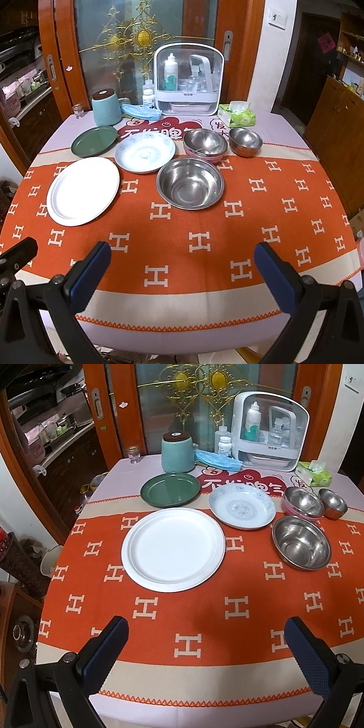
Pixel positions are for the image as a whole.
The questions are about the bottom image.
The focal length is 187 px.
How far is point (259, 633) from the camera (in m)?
0.318
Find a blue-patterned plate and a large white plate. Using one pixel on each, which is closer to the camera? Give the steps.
Blue-patterned plate: pixel (242, 510), depth ≈ 47.6 cm
Large white plate: pixel (173, 549), depth ≈ 40.9 cm
Comparison: 40.9 < 47.6
Answer: large white plate
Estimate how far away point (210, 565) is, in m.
0.374
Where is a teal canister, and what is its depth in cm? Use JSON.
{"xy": [176, 454], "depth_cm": 51.5}
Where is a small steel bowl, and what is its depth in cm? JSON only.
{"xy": [332, 503], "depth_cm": 47.8}
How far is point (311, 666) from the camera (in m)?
0.073
